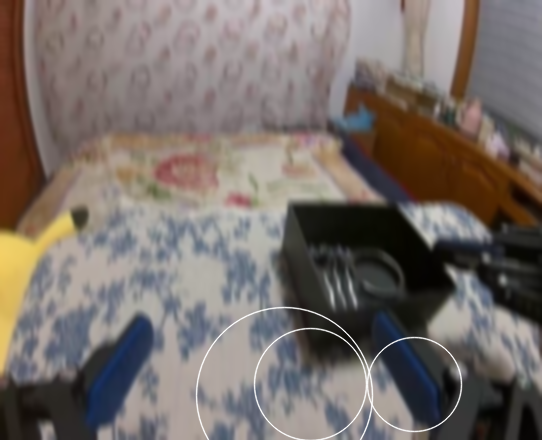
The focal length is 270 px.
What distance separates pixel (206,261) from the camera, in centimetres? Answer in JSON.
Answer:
{"result_cm": 26.8}
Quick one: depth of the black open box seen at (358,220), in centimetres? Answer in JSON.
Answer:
{"result_cm": 28.8}
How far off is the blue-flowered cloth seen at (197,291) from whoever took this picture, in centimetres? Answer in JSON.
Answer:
{"result_cm": 23.7}
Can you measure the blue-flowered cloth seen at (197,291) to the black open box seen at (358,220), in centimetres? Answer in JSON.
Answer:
{"result_cm": 18.1}
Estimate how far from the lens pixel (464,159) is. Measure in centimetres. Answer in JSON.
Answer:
{"result_cm": 118.5}
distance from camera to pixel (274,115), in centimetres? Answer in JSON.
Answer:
{"result_cm": 205.3}
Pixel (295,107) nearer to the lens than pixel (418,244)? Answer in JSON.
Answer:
{"result": false}
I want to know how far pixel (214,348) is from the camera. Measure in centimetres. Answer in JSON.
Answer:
{"result_cm": 19.3}
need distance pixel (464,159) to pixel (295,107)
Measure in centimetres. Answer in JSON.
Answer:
{"result_cm": 132.7}
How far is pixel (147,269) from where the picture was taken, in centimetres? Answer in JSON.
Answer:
{"result_cm": 24.9}
